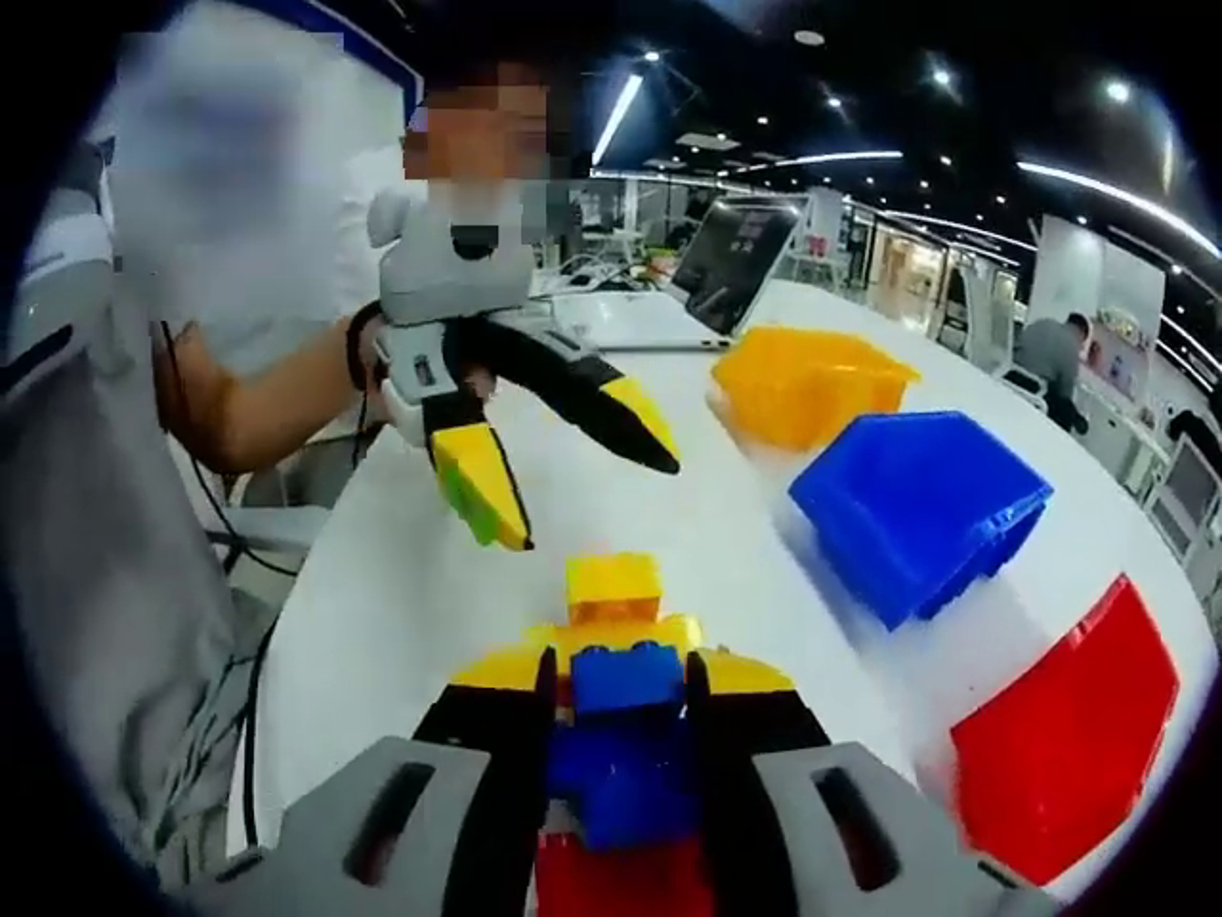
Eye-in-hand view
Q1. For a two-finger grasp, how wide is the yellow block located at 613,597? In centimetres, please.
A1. 3.2 cm.

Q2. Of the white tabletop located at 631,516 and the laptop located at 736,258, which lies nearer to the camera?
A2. The white tabletop.

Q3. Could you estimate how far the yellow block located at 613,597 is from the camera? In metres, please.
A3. 0.125 m.

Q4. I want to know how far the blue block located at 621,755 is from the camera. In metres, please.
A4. 0.081 m.

